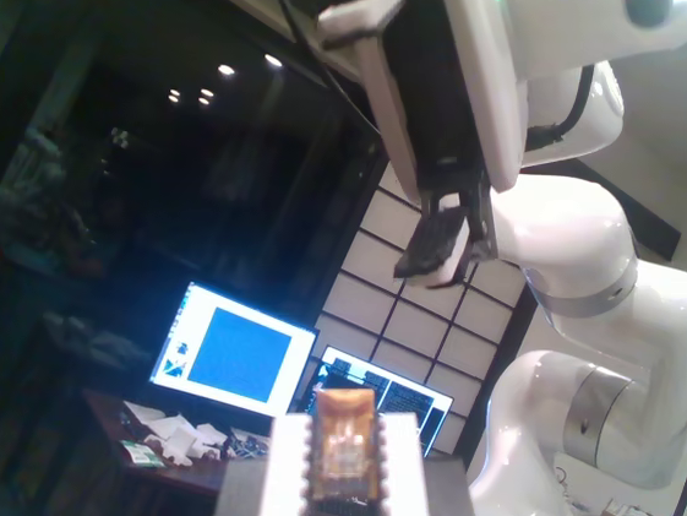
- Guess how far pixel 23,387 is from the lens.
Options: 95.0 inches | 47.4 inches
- 95.0 inches
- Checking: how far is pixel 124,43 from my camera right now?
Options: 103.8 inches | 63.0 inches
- 103.8 inches
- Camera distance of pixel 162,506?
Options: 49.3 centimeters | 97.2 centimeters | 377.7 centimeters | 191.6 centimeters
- 191.6 centimeters
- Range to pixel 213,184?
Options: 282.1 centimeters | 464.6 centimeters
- 282.1 centimeters
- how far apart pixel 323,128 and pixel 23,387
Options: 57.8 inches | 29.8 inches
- 57.8 inches
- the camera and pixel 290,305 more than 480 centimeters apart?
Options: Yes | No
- No
